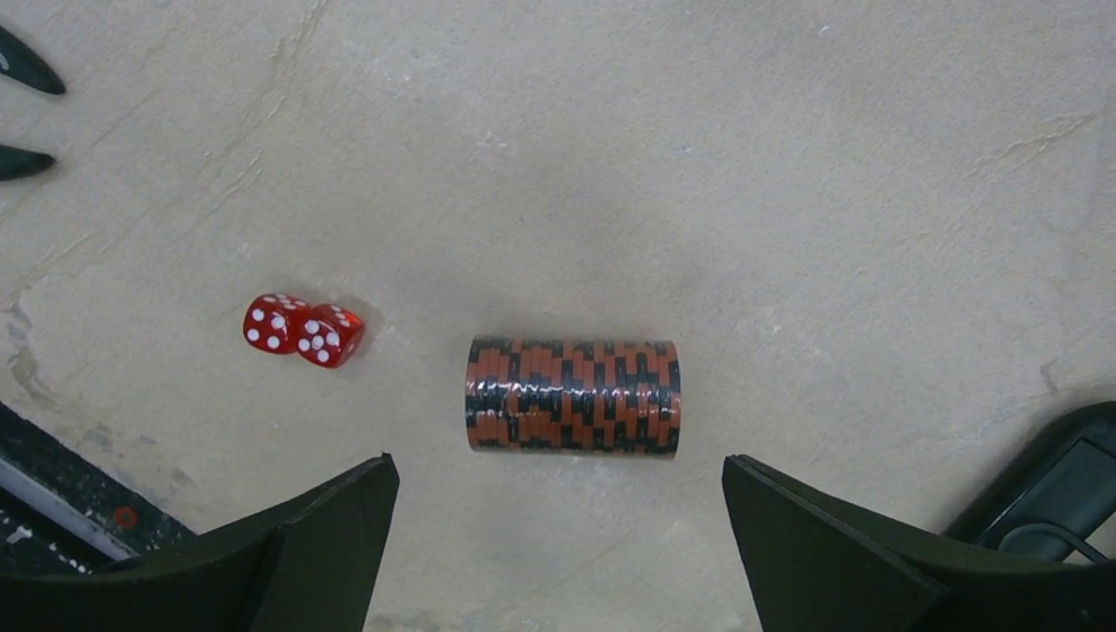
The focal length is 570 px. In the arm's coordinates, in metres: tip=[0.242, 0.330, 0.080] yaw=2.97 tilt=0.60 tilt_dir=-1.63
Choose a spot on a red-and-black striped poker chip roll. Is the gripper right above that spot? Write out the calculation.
Red-and-black striped poker chip roll: pixel (583, 395)
Spot straight below the gripper: (566, 426)
Gap right in the picture ≈ 0.005 m
Gap up in the picture ≈ 0.010 m
Picture right, in the arm's axes = (cos(yaw), sin(yaw)) = (cos(2.97), sin(2.97)) = (-0.985, 0.171)
Picture up, in the arm's axes = (-sin(yaw), cos(yaw)) = (-0.171, -0.985)
Move = gap right × picture right + gap up × picture up = 0.005 × (-0.985, 0.171) + 0.010 × (-0.171, -0.985) = (-0.007, -0.009) m
Target = tip + move = (0.242, 0.330) + (-0.007, -0.009) = (0.235, 0.321) m
Distance to move = √((-0.007)² + (-0.009)²) = 0.011 m
Lined up (within 0.02 m)? 0.011 < 0.02, so yes
